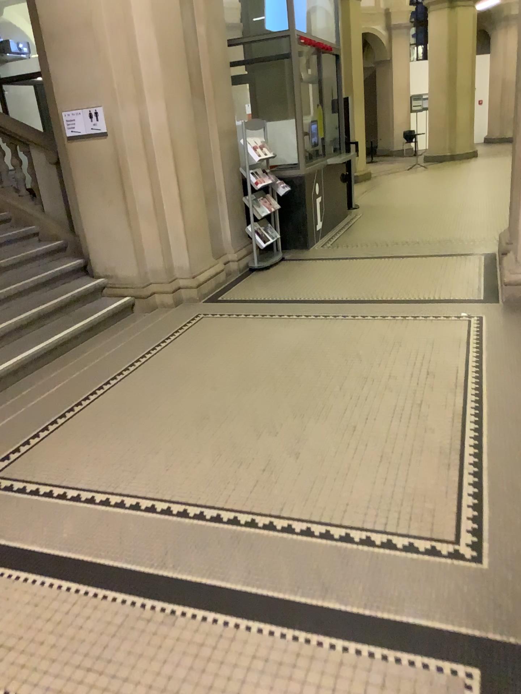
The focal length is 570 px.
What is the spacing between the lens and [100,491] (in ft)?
8.91

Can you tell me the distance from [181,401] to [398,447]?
1.38 metres

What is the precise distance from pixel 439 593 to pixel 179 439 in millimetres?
1596

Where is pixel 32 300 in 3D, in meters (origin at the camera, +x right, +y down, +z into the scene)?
(-1.92, -0.33, 4.87)

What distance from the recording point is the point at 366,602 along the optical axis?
1936 millimetres

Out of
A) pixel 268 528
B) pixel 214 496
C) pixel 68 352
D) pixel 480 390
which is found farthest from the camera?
pixel 68 352

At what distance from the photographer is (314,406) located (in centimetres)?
331

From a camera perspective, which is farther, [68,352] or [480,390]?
[68,352]

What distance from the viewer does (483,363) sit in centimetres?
362

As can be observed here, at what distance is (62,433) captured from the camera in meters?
3.30

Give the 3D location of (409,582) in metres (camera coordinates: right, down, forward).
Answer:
(0.52, 0.85, 2.00)

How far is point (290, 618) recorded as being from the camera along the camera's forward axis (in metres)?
1.90

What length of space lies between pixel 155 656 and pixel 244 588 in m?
0.37

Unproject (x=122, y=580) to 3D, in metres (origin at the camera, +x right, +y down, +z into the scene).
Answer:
(-0.51, 0.90, 2.14)

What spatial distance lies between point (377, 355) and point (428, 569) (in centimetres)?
202

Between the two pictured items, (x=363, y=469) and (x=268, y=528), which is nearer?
(x=268, y=528)

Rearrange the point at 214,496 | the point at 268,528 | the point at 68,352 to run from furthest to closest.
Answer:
the point at 68,352 → the point at 214,496 → the point at 268,528

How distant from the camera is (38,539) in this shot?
244 cm

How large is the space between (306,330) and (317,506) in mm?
2213

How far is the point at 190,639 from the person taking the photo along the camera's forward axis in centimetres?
186

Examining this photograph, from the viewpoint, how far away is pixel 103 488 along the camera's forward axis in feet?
8.98

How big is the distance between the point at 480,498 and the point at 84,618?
1590 mm
